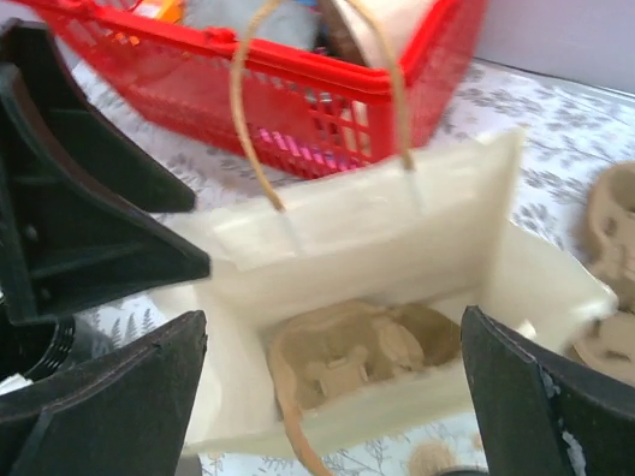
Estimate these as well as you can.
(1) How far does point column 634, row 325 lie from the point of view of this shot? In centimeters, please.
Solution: ~41.3 centimeters
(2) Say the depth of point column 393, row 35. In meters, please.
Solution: ~0.432 meters
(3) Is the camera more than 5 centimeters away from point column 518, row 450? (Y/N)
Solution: Y
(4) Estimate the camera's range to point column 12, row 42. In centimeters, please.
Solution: ~22.3 centimeters
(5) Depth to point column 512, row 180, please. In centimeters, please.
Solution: ~26.3 centimeters
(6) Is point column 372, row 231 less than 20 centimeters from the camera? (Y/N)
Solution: N
